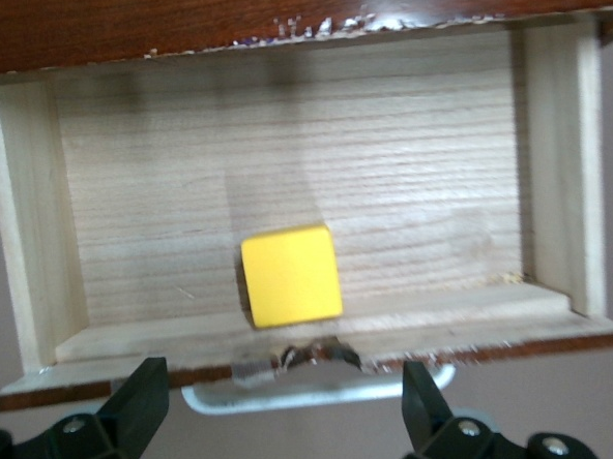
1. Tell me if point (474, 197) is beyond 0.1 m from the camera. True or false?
True.
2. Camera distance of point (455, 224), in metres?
0.263 m.
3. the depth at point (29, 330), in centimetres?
21.9 cm.
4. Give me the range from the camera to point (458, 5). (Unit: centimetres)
17.2 cm.
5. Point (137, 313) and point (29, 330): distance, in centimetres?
6.2 cm.
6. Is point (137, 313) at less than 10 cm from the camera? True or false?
False.
